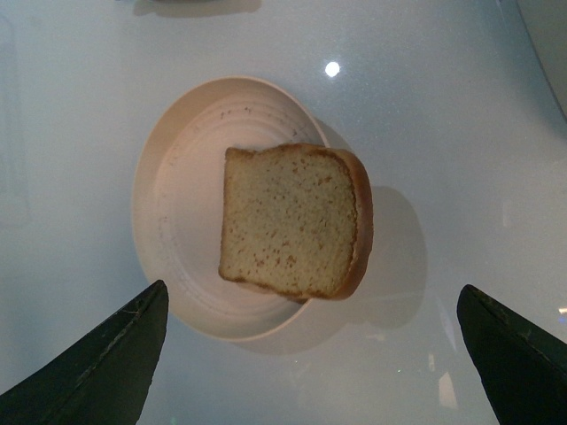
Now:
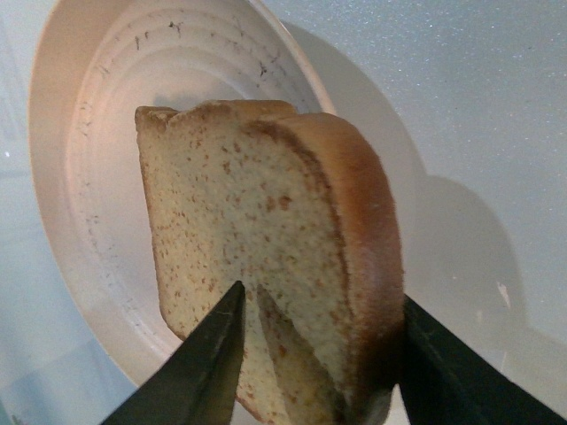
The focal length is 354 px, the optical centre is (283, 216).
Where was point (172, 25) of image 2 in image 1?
[246, 108]
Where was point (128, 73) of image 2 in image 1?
[210, 131]
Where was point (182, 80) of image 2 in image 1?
[246, 136]
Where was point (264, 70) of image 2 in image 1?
[295, 133]
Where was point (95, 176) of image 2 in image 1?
[172, 191]
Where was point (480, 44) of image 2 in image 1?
[394, 129]
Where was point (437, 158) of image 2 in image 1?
[378, 177]
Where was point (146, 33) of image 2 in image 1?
[229, 111]
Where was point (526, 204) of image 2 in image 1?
[416, 197]
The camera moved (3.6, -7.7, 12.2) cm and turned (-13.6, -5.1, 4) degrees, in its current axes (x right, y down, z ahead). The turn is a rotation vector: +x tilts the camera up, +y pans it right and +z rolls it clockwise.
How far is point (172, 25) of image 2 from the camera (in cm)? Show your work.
Match in image 1: (246, 108)
Lens distortion: small
Without the rotation = (246, 108) rotated by (13.6, 5.1, -4) degrees = (264, 10)
Disparity in x = 264 − 172 = 92 px
Pixels from centre = 264 − 283 = -19 px
Depth = (focal length × move right − pixels from centre × move ahead) / disparity = (354 × 3.6 − (-19) × 12.2) / 92 = (1274.4 − (-231.8)) / 92 = 1506.2 / 92 = 16.4 cm
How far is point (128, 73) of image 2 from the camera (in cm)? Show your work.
Match in image 1: (210, 131)
Lens distortion: small
Without the rotation = (210, 131) rotated by (13.6, 5.1, -4) degrees = (228, 42)
Disparity in x = 228 − 128 = 100 px
Pixels from centre = 228 − 283 = -55 px
Depth = (focal length × move right − pixels from centre × move ahead) / disparity = (354 × 3.6 − (-55) × 12.2) / 100 = (1274.4 − (-671)) / 100 = 1945.4 / 100 = 19.5 cm
